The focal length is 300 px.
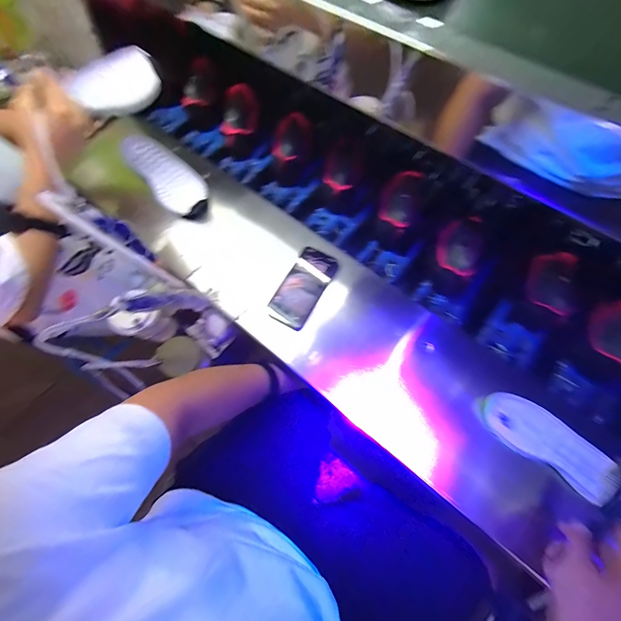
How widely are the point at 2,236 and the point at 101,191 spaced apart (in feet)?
1.577

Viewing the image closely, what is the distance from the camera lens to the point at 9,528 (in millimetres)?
187

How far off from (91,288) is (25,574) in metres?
0.582

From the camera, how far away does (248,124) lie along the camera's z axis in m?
0.736

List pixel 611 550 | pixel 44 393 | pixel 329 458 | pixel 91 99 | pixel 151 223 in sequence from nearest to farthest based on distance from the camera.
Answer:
pixel 611 550 < pixel 91 99 < pixel 151 223 < pixel 329 458 < pixel 44 393

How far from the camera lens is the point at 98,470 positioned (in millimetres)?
256

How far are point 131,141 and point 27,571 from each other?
32.08 inches

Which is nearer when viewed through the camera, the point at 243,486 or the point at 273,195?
the point at 243,486

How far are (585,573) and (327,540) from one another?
380 millimetres

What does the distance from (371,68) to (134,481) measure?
1.023 m

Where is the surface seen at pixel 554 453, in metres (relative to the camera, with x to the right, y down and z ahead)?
(0.369, 0.217, 0.458)

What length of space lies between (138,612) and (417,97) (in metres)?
1.108

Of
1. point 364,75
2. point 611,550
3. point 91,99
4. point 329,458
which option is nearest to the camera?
point 611,550

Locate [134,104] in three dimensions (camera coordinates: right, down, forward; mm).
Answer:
(-317, -371, 542)

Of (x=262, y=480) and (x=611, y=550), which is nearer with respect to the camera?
(x=611, y=550)

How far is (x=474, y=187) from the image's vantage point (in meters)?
0.733

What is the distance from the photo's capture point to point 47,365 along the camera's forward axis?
4.677 feet

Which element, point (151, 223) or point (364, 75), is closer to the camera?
point (151, 223)

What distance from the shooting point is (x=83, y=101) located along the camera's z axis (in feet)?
1.784

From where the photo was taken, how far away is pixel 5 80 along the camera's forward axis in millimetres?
801

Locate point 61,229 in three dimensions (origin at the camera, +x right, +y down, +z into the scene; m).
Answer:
(-0.406, -0.132, 0.491)

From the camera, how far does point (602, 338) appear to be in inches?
19.44

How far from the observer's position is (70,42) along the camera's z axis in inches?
29.88
